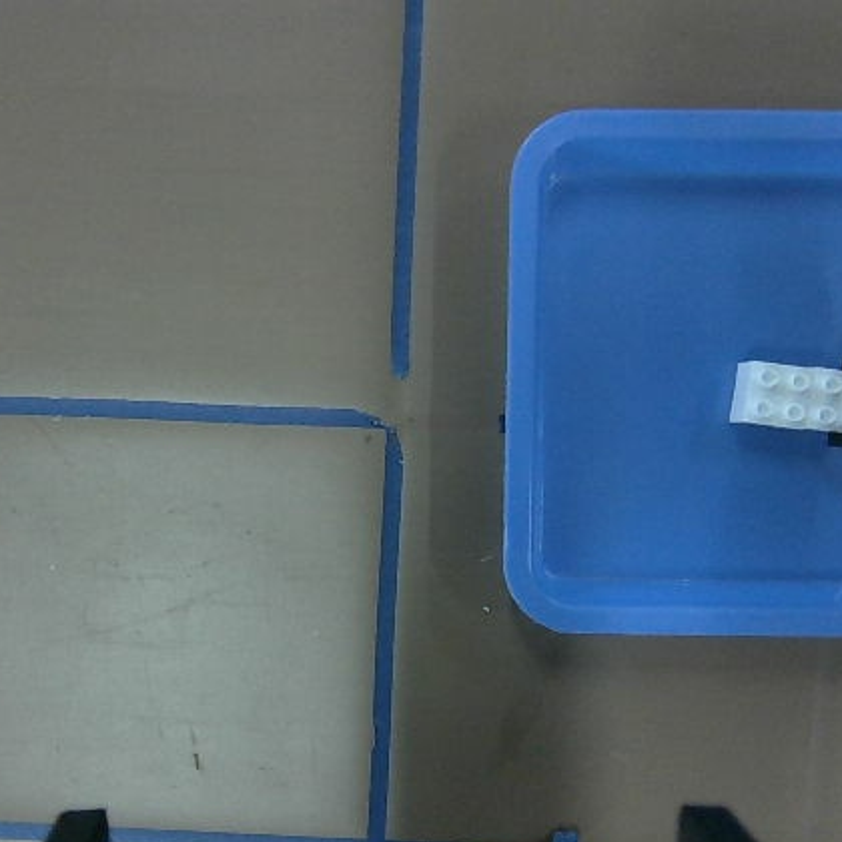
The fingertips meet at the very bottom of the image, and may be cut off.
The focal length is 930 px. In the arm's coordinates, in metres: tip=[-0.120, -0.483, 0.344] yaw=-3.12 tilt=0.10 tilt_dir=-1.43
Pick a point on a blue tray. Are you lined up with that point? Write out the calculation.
Blue tray: pixel (692, 241)
Where the gripper would land: (362, 581)
Offset right in the picture ≈ 0.181 m
Offset up in the picture ≈ 0.180 m
Picture right, in the arm's axes = (cos(yaw), sin(yaw)) = (cos(-3.12), sin(-3.12)) = (-1.000, -0.022)
Picture up, in the arm's axes = (-sin(yaw), cos(yaw)) = (0.022, -1.000)
Move = offset right * picture right + offset up * picture up = 0.181 * (-1.000, -0.022) + 0.180 * (0.022, -1.000) = (-0.177, -0.184) m
Target = tip + move = (-0.120, -0.483) + (-0.177, -0.184) = (-0.297, -0.667) m
Distance to move = sqrt((-0.177)^2 + (-0.184)^2) = 0.255 m
Lined up (within 0.02 m)? 0.255 >= 0.02, so no
